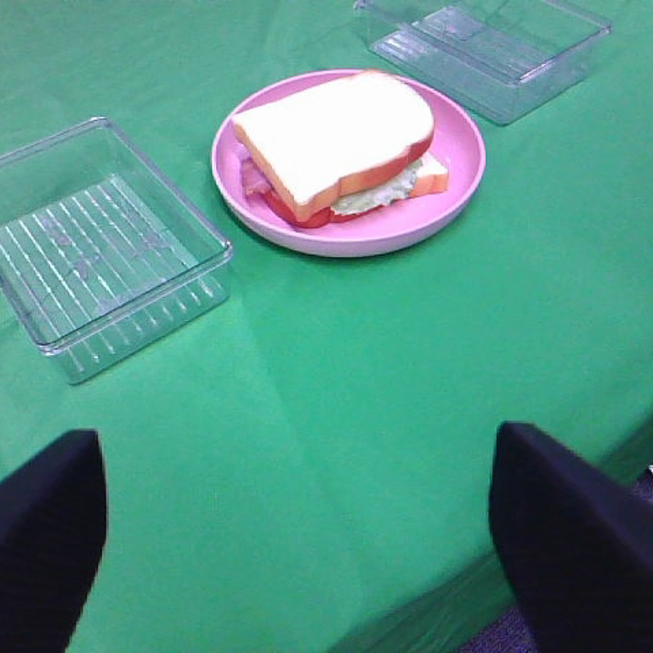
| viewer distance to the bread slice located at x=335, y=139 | 19.3 inches. |
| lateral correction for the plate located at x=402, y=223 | 3.4 inches to the right. |
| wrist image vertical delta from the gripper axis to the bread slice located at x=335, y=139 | 0.2 inches up. |
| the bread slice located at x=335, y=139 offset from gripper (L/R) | 1.4 inches to the right. |
